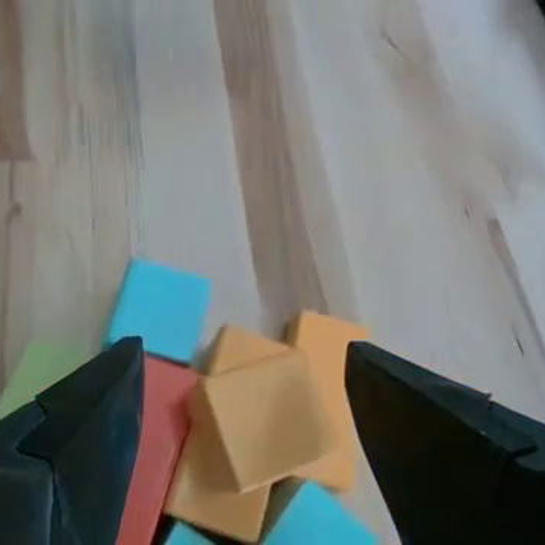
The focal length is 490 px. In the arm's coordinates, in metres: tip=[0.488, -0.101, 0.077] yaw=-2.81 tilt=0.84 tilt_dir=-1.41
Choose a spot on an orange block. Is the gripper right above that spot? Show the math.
Orange block: pixel (261, 420)
Where the gripper would land: (233, 380)
Error right in the image: about 0.007 m
Error up in the image: about -0.009 m
Image right, in the arm's axes = (cos(yaw), sin(yaw)) = (cos(-2.81), sin(-2.81)) = (-0.946, -0.326)
Image up, in the arm's axes = (-sin(yaw), cos(yaw)) = (0.326, -0.946)
Move = error right * image right + error up * image up = 0.007 * (-0.946, -0.326) + (-0.009) * (0.326, -0.946) = (-0.010, 0.006) m
Target = tip + move = (0.488, -0.101) + (-0.010, 0.006) = (0.478, -0.095) m
Length of the move = sqrt((-0.010)^2 + 0.006^2) = 0.012 m
Lined up (within 0.02 m)? 0.012 < 0.02, so yes
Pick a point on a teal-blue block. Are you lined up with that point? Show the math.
Teal-blue block: pixel (161, 308)
Where the gripper would land: (233, 380)
Error right in the image: about -0.017 m
Error up in the image: about 0.031 m
Image right, in the arm's axes = (cos(yaw), sin(yaw)) = (cos(-2.81), sin(-2.81)) = (-0.946, -0.326)
Image up, in the arm's axes = (-sin(yaw), cos(yaw)) = (0.326, -0.946)
Move = error right * image right + error up * image up = -0.017 * (-0.946, -0.326) + 0.031 * (0.326, -0.946) = (0.026, -0.024) m
Target = tip + move = (0.488, -0.101) + (0.026, -0.024) = (0.514, -0.125) m
Length of the move = sqrt(0.026^2 + (-0.024)^2) = 0.035 m
Lined up (within 0.02 m)? 0.035 >= 0.02, so no
